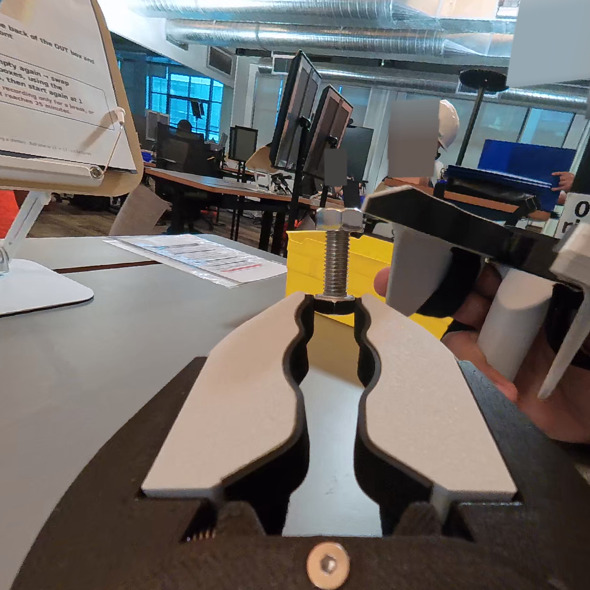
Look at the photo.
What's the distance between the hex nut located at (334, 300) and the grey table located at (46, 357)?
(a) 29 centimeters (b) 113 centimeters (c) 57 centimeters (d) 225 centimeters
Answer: (a) 29 centimeters
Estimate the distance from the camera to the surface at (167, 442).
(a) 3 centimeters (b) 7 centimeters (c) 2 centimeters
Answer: (b) 7 centimeters
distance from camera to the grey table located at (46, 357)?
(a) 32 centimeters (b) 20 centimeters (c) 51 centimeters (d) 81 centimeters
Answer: (a) 32 centimeters
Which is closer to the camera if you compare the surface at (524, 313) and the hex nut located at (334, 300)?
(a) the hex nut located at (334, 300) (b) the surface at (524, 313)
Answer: (a) the hex nut located at (334, 300)
